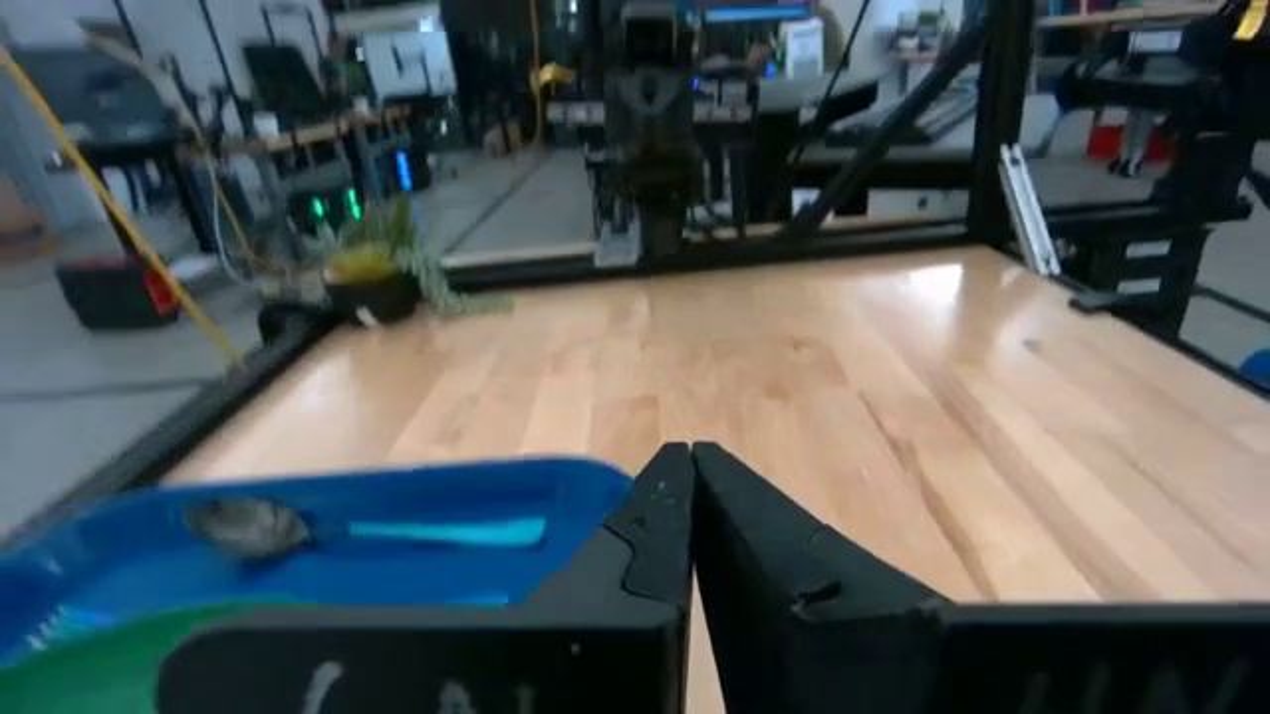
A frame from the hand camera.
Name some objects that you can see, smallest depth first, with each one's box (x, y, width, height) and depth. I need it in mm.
- spoon with teal handle: [185, 498, 361, 61]; 351 mm
- blue plastic tray: [0, 458, 629, 208]; 372 mm
- black office chair: [1056, 0, 206, 196]; 648 mm
- potted plant: [321, 194, 181, 131]; 658 mm
- black and red box: [56, 256, 125, 75]; 3384 mm
- computer monitor: [242, 42, 91, 85]; 4528 mm
- potted plant: [343, 61, 28, 52]; 4907 mm
- computer monitor: [361, 28, 95, 73]; 5075 mm

